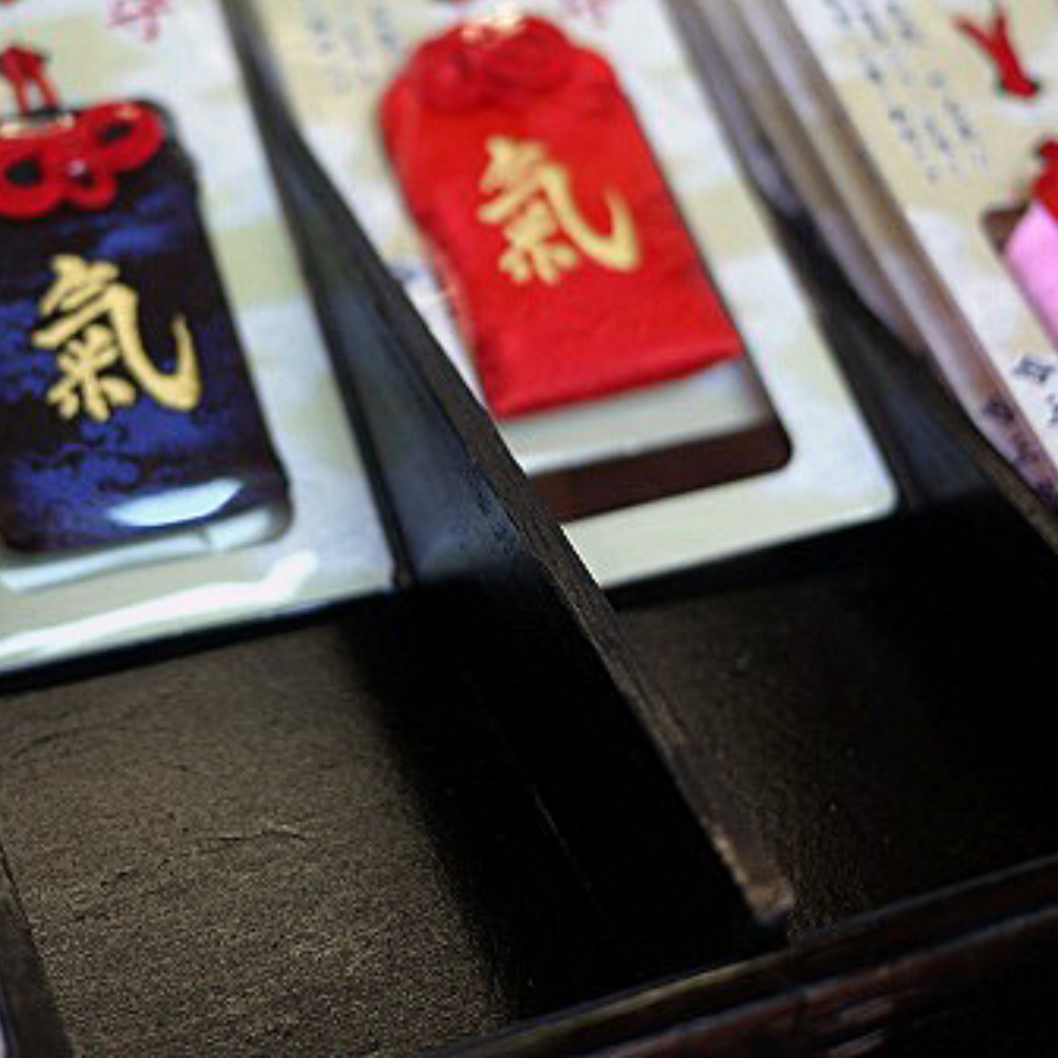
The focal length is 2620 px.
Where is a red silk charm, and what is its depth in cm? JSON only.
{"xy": [549, 218], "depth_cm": 37.6}
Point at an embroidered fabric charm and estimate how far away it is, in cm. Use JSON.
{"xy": [89, 332], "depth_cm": 35.7}
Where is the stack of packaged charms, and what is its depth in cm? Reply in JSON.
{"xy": [521, 127], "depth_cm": 38.3}
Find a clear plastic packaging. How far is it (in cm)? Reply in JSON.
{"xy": [48, 206], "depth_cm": 36.1}
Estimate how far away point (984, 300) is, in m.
0.368
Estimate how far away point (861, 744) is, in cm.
35.3
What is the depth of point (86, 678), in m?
0.350
